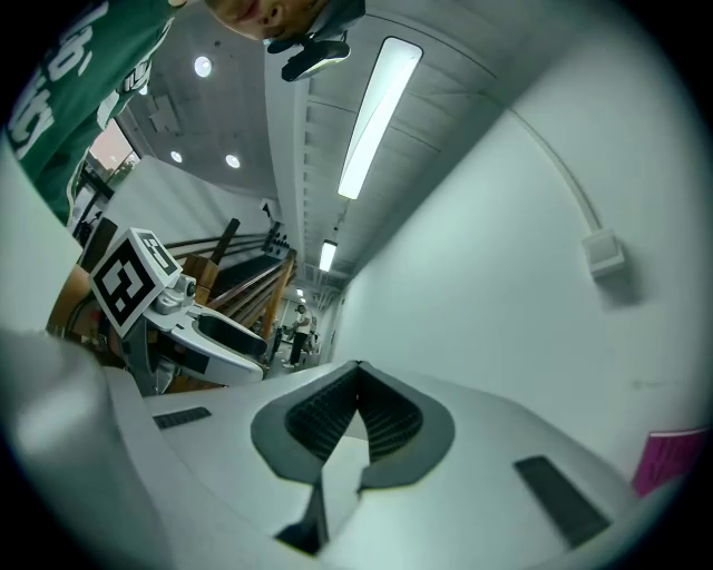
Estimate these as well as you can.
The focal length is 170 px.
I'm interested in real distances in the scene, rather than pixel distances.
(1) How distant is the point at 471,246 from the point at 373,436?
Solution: Approximately 2.4 ft
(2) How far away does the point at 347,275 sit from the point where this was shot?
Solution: Approximately 11.9 ft
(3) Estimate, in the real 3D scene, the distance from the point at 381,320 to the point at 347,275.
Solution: Approximately 7.8 ft
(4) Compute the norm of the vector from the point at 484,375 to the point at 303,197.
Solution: Approximately 7.5 ft
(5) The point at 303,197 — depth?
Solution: Approximately 6.3 ft
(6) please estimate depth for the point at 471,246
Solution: Approximately 2.0 ft
